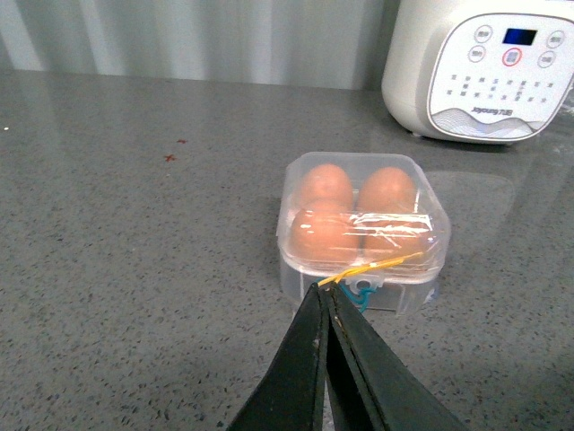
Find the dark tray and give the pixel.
no dark tray in view

